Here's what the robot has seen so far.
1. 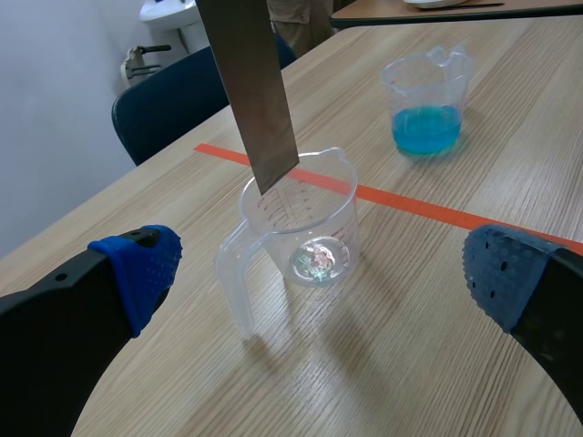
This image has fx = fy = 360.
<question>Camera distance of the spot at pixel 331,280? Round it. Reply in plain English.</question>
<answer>Relative to the camera, the spot at pixel 331,280 sits at a depth of 12 in.</answer>
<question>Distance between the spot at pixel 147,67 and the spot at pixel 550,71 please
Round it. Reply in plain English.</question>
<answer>Straight-line distance, the spot at pixel 147,67 to the spot at pixel 550,71: 83 in.</answer>
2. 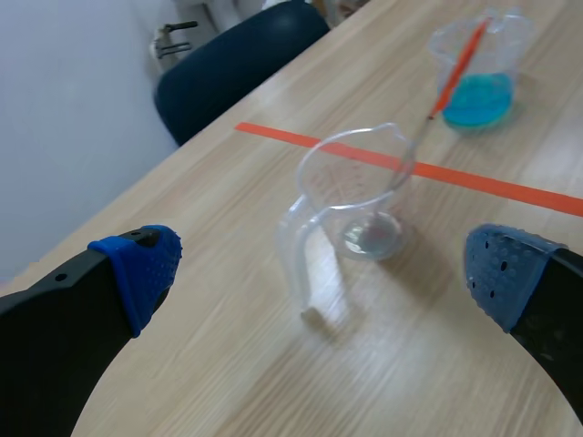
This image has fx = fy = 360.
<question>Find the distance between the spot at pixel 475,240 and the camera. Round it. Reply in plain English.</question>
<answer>The spot at pixel 475,240 sits 4 in from the camera.</answer>
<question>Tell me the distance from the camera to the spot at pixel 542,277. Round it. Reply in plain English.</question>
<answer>The spot at pixel 542,277 has a depth from the camera of 3 in.</answer>
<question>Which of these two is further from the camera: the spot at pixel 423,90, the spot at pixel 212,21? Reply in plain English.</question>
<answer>Of the two, the spot at pixel 423,90 and the spot at pixel 212,21, the farther is the spot at pixel 212,21.</answer>
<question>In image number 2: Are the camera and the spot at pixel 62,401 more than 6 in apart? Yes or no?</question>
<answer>no</answer>
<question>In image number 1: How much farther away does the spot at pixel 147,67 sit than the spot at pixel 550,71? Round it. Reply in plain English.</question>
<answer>Compared with the spot at pixel 550,71, the spot at pixel 147,67 is farther from the lens by 63 in.</answer>
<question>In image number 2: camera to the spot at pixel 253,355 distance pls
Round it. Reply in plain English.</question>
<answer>Seen from the camera, the spot at pixel 253,355 lies at a depth of 12 in.</answer>
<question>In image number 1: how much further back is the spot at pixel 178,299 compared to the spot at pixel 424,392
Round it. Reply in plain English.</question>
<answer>Seen from the camera, the spot at pixel 178,299 lies further off than the spot at pixel 424,392 by about 5 in.</answer>
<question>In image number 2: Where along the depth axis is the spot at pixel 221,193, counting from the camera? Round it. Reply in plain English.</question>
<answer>Along the camera's viewing axis, the spot at pixel 221,193 is 18 in out.</answer>
